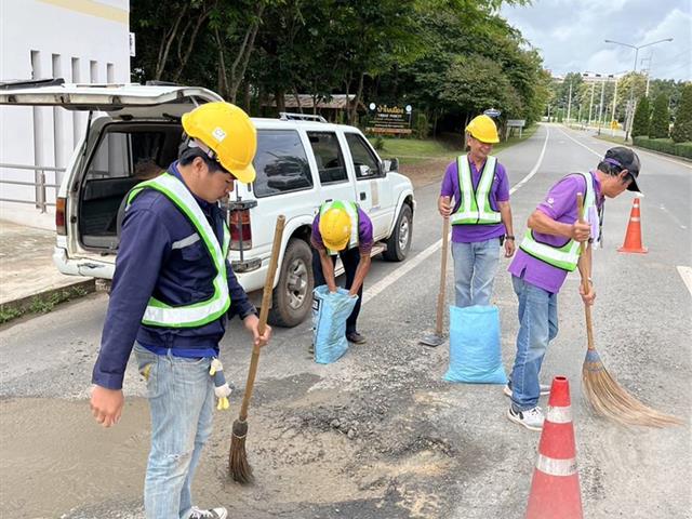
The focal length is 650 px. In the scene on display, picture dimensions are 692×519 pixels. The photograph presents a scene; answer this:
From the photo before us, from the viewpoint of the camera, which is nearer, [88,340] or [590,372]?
[590,372]

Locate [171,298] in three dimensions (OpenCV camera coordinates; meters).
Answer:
(-0.64, 0.15, 2.39)

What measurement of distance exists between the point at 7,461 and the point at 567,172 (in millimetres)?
25306

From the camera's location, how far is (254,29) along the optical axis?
16047 mm

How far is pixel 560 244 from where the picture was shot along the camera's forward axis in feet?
13.0

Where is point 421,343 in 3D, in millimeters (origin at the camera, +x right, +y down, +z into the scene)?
(657, 733, 5680)

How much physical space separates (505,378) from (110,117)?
403 cm

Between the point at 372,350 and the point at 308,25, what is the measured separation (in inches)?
593

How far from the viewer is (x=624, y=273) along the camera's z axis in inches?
340

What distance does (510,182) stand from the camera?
21.4 metres

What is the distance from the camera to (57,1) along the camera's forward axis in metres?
10.7

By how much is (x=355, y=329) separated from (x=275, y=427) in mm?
1743

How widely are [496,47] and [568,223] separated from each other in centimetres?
4595

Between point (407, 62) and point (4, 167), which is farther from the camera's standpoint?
point (407, 62)

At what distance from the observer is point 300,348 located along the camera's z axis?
217 inches

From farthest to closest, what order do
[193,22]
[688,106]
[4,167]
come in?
[688,106] → [193,22] → [4,167]

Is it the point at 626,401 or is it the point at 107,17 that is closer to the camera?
the point at 626,401

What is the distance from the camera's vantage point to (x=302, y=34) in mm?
19594

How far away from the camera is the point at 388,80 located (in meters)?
46.8

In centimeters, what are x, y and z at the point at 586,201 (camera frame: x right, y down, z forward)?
(143, -34, 385)

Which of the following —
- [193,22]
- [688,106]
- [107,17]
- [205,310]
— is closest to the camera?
[205,310]

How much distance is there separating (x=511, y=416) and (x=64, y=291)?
4.88 metres

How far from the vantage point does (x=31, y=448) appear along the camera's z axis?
3787mm
